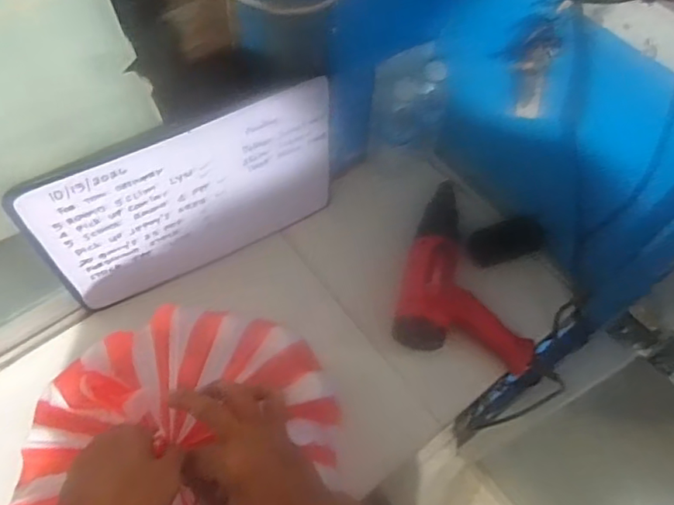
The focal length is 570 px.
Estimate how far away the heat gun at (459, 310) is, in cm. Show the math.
Endpoints: (433, 194), (523, 372)
Real size ≈ 28.6 cm
Size in pixels = √((523 − 433)² + (372 − 194)²) = 199 px
Distance = focal length × real size / size in pixels = 570 × 28.6 / 199 = 81.9 cm
